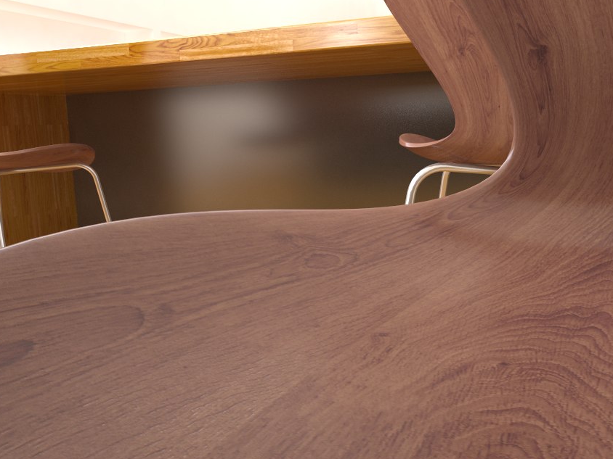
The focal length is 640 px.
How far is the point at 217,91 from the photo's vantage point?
206cm

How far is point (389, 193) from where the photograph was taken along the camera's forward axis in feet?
6.29

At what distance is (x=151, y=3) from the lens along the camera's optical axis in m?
4.08

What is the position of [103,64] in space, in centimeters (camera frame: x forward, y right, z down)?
(135, -43, -35)

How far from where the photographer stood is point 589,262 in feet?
0.75

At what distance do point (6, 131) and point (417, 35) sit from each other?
5.35 feet

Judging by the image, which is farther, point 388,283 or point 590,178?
point 590,178

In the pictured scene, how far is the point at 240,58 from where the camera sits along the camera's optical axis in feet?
4.13

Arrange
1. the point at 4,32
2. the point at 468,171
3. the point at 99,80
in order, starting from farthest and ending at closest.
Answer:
1. the point at 4,32
2. the point at 99,80
3. the point at 468,171

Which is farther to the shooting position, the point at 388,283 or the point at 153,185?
the point at 153,185

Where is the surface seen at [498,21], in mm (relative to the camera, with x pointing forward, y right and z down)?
(256, 77, -83)

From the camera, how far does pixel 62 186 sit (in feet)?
7.49

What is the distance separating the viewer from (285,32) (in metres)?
1.19

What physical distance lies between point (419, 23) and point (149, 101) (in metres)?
1.50

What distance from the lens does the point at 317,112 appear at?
77.0 inches

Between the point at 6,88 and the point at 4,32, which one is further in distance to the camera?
the point at 4,32

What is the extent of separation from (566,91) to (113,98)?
2145mm

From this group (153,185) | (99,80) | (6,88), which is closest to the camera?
(99,80)

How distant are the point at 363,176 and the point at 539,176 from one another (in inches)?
66.7

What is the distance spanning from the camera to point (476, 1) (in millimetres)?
259

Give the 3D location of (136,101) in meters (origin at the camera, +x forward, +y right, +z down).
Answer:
(2.18, -0.58, -0.43)

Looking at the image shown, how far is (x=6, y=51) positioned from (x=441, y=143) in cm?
308

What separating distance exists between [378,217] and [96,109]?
2.17m
